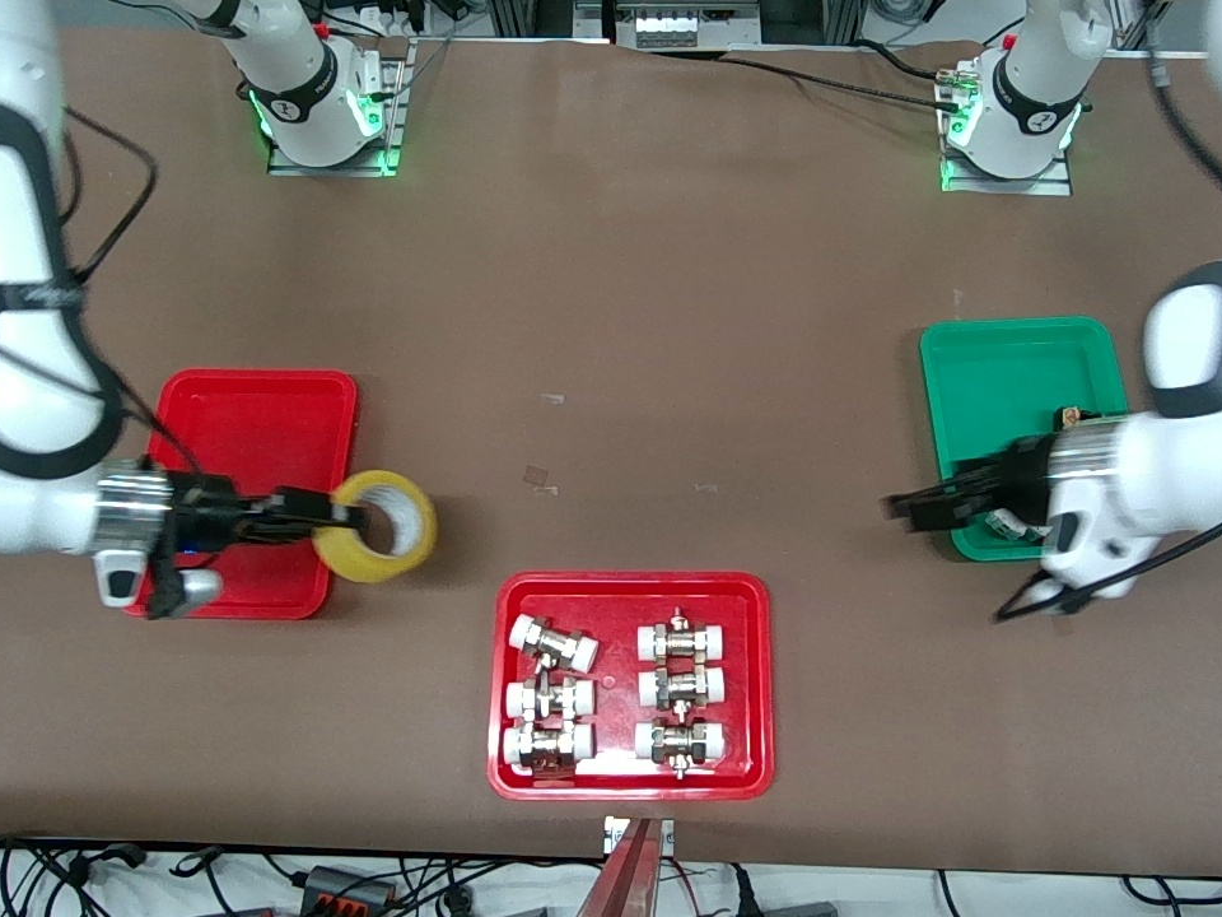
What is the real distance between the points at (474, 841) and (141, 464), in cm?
55.5
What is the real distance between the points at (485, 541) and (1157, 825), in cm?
87.9
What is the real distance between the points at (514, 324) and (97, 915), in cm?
87.1
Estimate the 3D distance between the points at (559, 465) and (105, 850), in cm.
69.2
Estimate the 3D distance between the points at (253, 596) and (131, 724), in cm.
19.9
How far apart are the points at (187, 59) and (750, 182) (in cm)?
92.7
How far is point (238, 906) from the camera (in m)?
0.953
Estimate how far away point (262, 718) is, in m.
1.010
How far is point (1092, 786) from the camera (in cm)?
98.5
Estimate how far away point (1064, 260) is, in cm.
121.3
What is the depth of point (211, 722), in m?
1.006
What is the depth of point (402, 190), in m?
1.258
